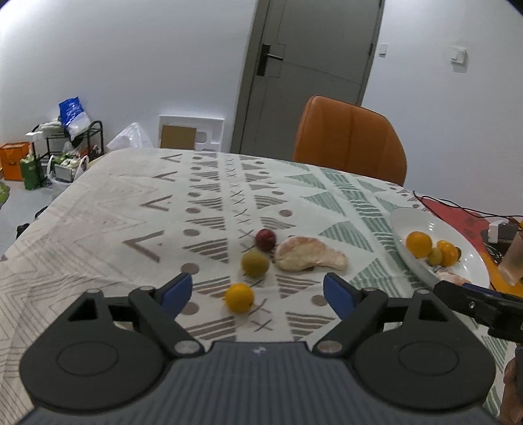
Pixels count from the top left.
Q: Which horizontal direction in the frame leads the white plate at pixel (405, 220) to the dark red fruit at pixel (265, 238)?
A: left
Q: in the frame, does the yellow-green fruit at pixel (255, 263) sit left or right of the small orange at pixel (418, 242)?
A: left
Q: Would you say the yellow-green fruit at pixel (255, 263) is narrower than 0.01m?
A: no
Q: From the camera's viewpoint, does the yellow-green fruit at pixel (255, 263) sit closer or farther than the white plate at pixel (405, 220)?
A: closer
